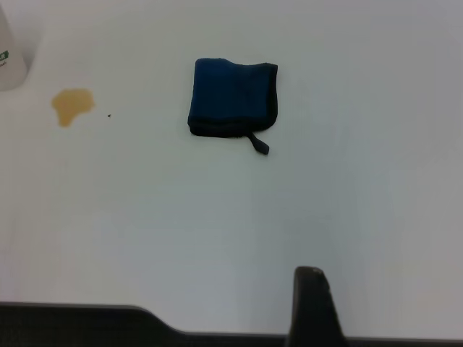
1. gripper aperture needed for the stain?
0.054 m
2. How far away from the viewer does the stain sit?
0.582 m
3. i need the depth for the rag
0.559 m
